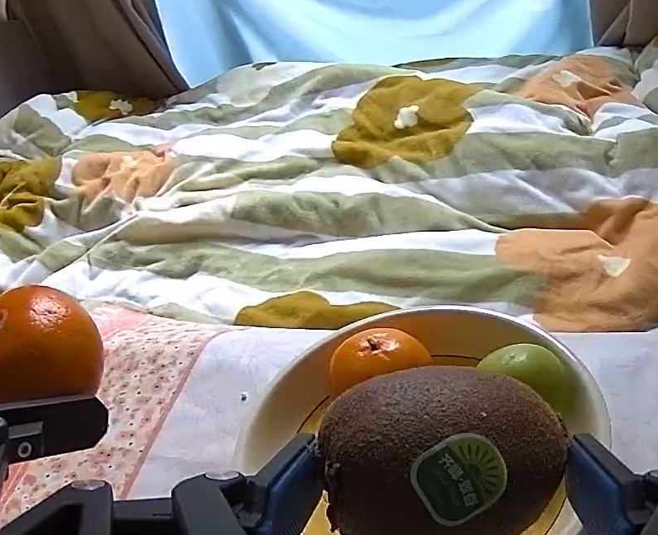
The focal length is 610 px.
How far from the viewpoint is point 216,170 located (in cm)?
110.2

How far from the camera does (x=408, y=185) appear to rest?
903 mm

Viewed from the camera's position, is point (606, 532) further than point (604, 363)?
No

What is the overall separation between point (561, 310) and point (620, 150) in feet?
1.005

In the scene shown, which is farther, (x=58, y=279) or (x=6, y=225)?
(x=6, y=225)

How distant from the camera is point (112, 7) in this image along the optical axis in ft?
4.828

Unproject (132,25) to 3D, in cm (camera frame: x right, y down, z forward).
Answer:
(-55.2, -65.0, 152.2)

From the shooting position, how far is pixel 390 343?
0.337 metres

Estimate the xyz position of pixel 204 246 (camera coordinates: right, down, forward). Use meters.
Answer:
(-0.196, -0.034, 0.953)

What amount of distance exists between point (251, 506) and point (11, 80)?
1.749m

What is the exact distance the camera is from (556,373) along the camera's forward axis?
29.7 centimetres

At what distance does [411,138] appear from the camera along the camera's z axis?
3.164 ft

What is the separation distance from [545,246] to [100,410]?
2.036ft

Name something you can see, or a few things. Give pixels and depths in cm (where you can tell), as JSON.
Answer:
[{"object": "green apple", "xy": [533, 365]}, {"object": "striped flowered quilt", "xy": [430, 189], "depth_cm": 87.4}, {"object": "small orange", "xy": [378, 359]}, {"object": "bowl", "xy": [584, 387], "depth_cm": 29.7}, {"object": "brown kiwi", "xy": [444, 466], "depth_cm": 11.5}]

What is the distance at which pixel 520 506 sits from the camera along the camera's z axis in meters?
0.116

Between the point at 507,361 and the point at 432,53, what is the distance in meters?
1.324

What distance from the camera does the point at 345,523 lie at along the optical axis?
0.402 feet

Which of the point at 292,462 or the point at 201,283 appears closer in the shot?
the point at 292,462
